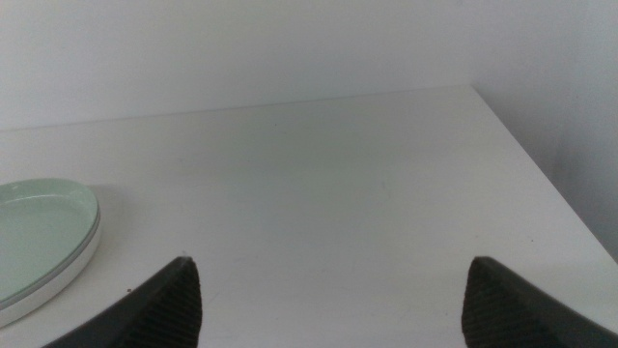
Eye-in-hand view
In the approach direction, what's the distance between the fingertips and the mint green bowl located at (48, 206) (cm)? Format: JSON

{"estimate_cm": 29.8}

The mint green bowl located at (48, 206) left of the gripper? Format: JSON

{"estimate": true}

